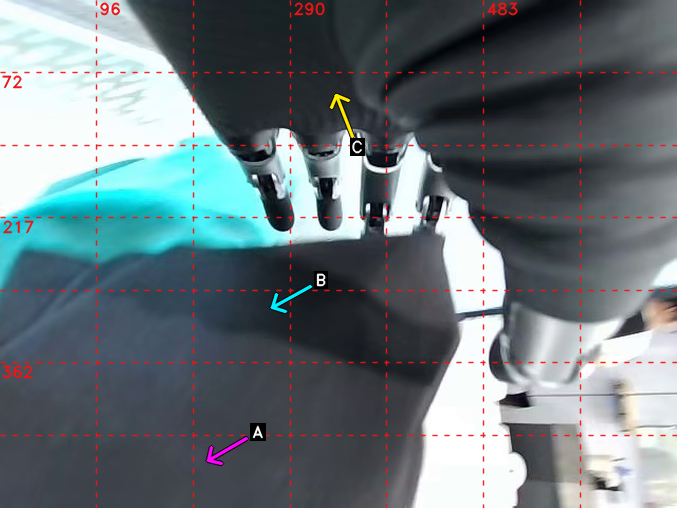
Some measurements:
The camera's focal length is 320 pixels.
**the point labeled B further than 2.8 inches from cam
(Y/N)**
Y.

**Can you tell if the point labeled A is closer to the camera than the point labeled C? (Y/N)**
N.

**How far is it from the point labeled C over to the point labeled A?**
About 4.7 inches.

